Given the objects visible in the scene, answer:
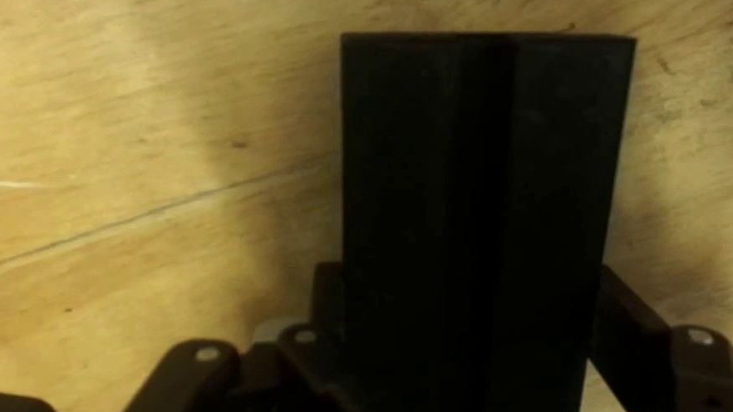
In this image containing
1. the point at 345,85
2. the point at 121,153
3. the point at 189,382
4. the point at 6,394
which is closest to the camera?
the point at 189,382

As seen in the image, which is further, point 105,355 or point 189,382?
point 105,355

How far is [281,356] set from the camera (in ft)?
0.386

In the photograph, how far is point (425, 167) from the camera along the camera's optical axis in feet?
0.443

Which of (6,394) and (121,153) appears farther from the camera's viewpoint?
(6,394)

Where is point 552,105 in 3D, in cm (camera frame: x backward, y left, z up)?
(-13.3, -4.0, 2.2)

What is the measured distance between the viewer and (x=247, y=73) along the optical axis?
0.146 m

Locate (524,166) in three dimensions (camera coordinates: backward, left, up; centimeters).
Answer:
(-13.7, -3.5, 0.9)

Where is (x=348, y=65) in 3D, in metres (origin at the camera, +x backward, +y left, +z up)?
(-0.129, 0.004, 0.030)

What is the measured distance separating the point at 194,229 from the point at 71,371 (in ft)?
0.190

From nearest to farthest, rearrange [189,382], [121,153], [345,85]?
[189,382] < [345,85] < [121,153]

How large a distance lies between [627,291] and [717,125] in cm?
4.8

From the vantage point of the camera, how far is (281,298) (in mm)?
165

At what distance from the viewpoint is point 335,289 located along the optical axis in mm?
146

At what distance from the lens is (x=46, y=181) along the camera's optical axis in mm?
153

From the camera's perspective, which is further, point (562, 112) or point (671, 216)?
point (671, 216)

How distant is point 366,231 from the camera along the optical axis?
14.0 cm

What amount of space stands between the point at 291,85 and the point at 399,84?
0.031 m

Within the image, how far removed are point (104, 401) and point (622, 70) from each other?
16.2 centimetres

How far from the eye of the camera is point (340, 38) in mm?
130

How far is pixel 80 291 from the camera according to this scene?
0.535 ft

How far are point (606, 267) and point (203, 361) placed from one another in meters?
0.106

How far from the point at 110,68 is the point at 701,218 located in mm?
154
